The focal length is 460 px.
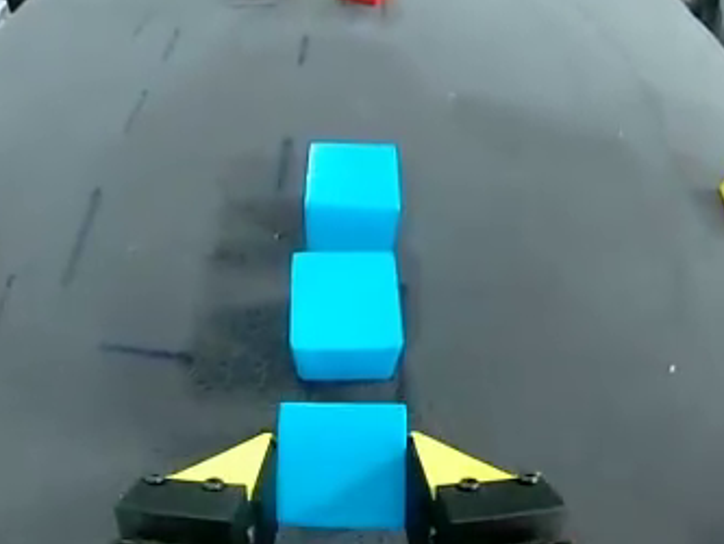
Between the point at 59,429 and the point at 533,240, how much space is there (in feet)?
0.634

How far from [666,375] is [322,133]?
18.0 cm

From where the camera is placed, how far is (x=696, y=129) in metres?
0.228

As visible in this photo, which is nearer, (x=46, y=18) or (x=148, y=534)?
(x=148, y=534)

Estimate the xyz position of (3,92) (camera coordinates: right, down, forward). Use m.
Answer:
(-0.241, -0.122, 0.221)

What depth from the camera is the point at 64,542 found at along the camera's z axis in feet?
0.354

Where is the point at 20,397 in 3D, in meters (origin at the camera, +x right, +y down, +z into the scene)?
(-0.126, 0.047, 0.131)

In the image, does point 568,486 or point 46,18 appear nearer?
point 568,486

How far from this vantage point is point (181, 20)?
0.255 m

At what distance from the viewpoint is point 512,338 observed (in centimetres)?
15.5

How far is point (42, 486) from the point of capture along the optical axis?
116 millimetres

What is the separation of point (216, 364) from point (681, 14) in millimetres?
518

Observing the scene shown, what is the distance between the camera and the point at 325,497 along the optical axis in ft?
0.317

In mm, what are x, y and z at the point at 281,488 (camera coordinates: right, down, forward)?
(-18, 50, 97)

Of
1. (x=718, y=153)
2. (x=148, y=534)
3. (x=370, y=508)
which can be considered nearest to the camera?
(x=148, y=534)

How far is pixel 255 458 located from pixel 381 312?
2.06 inches

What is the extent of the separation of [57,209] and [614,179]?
0.865ft

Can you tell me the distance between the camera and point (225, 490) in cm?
7.6

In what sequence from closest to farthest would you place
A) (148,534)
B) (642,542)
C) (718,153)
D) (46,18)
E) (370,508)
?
(148,534), (370,508), (642,542), (718,153), (46,18)

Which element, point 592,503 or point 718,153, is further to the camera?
point 718,153

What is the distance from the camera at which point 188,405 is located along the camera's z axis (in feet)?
0.450

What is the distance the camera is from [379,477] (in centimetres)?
9.9

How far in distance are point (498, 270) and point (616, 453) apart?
8.2 centimetres
